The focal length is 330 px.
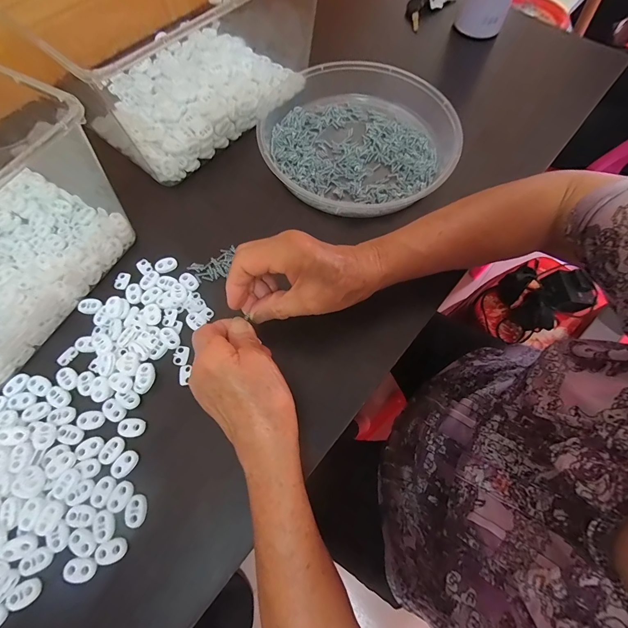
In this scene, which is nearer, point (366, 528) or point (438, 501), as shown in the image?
point (438, 501)

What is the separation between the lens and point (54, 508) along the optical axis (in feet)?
0.840

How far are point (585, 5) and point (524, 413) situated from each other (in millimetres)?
1442

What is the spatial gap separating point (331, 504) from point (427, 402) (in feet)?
0.791

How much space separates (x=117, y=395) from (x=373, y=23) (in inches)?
34.86

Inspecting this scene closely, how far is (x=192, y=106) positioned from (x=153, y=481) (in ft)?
1.327

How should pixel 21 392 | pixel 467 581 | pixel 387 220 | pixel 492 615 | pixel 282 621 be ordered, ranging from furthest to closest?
pixel 387 220
pixel 21 392
pixel 467 581
pixel 492 615
pixel 282 621

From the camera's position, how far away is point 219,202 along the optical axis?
39.1cm

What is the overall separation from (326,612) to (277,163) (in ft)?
1.389

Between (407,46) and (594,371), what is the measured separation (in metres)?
0.805

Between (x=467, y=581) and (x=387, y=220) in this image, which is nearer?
(x=467, y=581)

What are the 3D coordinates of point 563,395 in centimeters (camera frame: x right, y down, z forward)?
(18.4, 6.0, 24.2)

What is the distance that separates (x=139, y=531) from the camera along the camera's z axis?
259 millimetres

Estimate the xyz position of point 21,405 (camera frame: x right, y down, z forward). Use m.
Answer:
(-0.258, 0.081, 0.289)

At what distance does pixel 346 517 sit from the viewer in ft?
1.616

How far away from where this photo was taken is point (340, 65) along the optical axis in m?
0.435

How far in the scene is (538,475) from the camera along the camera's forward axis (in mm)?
240

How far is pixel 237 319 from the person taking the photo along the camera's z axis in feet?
0.903

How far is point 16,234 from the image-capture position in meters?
0.355

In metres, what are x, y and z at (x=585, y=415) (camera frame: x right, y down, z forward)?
(0.185, 0.070, 0.224)

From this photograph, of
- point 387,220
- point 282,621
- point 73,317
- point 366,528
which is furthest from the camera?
point 366,528

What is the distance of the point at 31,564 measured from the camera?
0.246 meters
